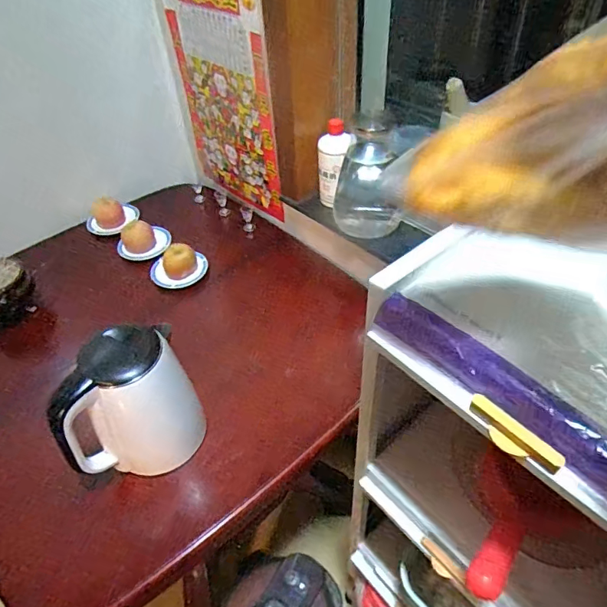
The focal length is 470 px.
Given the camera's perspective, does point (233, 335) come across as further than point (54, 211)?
No

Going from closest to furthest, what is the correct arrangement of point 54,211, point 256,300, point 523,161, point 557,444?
point 523,161
point 557,444
point 256,300
point 54,211

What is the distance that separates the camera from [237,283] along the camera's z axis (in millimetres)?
1171

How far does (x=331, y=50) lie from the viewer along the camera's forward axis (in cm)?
92.5

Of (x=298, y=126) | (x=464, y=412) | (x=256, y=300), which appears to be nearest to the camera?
(x=464, y=412)

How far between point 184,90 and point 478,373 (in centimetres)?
119.4

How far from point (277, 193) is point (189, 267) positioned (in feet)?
0.933

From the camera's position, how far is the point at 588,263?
47.3 cm

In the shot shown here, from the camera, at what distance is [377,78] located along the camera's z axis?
1.070 metres

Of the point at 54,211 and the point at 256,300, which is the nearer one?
the point at 256,300

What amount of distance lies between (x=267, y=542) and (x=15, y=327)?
36.20 inches

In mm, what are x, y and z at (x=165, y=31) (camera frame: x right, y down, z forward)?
(-346, -681, 1179)

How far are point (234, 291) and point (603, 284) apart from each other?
2.752ft

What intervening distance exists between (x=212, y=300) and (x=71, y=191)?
1.757 ft

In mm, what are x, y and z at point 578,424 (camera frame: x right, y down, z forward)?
(206, 91, 354)

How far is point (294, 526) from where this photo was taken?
141.6cm

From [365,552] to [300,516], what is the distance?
50.9 cm

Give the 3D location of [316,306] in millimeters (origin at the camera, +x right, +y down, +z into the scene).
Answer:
(30, 6, 1123)

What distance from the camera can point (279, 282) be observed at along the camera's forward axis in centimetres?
116.6

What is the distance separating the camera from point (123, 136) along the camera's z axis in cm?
135.8

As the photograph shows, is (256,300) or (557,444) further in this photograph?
(256,300)

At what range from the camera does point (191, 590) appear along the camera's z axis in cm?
126.5

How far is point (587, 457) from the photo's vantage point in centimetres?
34.4
